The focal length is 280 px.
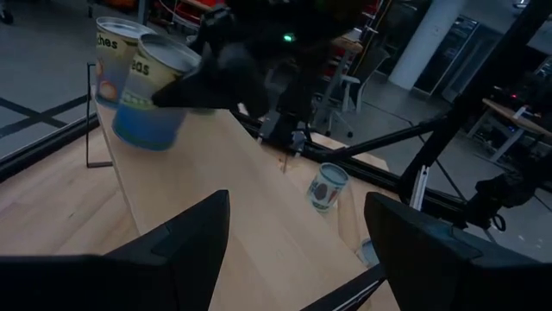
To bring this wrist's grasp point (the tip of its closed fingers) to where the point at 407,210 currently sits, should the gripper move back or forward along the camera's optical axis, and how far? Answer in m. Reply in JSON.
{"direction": "back", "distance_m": 0.022}

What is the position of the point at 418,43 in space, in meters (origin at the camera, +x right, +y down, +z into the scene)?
(2.489, -2.030, 4.896)

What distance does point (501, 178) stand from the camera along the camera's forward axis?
73.8 centimetres

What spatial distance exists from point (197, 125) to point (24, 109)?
81.94 inches

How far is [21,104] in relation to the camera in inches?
71.53

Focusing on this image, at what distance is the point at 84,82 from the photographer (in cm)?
231.2

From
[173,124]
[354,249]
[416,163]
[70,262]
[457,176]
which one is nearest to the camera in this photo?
[70,262]

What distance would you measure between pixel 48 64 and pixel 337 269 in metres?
3.006

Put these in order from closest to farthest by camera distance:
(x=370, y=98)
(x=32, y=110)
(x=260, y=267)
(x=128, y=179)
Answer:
(x=260, y=267) < (x=128, y=179) < (x=32, y=110) < (x=370, y=98)

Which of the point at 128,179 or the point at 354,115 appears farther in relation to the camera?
the point at 354,115

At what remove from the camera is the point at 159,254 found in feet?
0.193

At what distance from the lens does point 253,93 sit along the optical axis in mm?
223

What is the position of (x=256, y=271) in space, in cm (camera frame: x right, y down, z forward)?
(-1.8, 9.5, 23.5)

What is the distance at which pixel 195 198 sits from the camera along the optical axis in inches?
10.96

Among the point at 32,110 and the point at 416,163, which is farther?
the point at 32,110

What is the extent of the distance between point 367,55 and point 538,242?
2.714 meters

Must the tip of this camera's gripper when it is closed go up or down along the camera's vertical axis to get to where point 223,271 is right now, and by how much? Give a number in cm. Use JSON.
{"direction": "down", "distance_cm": 7.1}

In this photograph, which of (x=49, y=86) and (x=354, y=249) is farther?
(x=49, y=86)

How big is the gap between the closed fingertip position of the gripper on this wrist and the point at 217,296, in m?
0.136

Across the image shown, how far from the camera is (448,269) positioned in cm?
6.5

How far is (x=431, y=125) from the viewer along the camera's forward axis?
2.222 feet

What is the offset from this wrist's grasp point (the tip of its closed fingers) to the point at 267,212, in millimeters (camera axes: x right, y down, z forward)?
(-21, 39, 191)

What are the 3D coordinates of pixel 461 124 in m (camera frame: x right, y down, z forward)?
(0.433, -0.079, 0.651)

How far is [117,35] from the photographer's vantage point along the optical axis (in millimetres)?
312

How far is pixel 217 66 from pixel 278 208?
0.163m

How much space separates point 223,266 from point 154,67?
185 mm

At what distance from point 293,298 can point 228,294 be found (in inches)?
2.15
